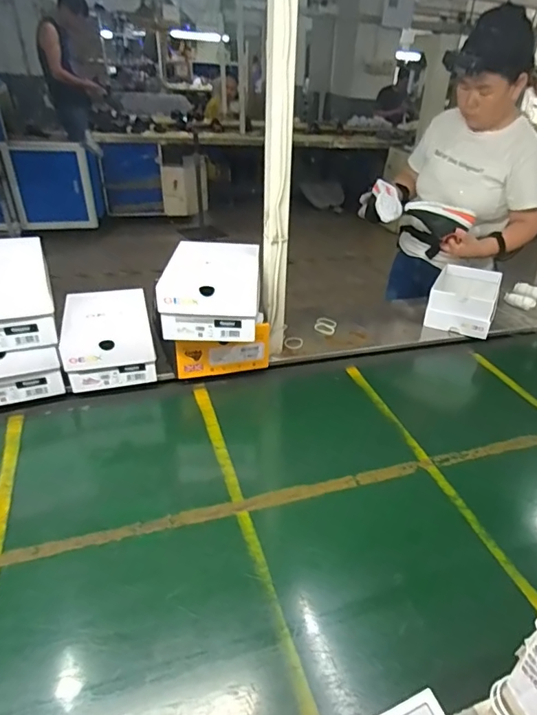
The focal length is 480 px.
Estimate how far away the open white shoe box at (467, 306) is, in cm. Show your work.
Edge pixels: (470, 267), (455, 333)
Actual span ≈ 19.3 cm
Span in pixels = √((470 - 455)² + (333 - 267)²) = 68 px
Distance = focal length · actual span / span in pixels = 480 · 19.3 / 68 = 136.2 cm
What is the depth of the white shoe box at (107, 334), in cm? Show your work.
Edge pixels: (107, 290), (107, 389)
Actual span ≈ 21.2 cm
Span in pixels = 389 - 290 = 99 px
Distance = focal length · actual span / span in pixels = 480 · 21.2 / 99 = 102.8 cm
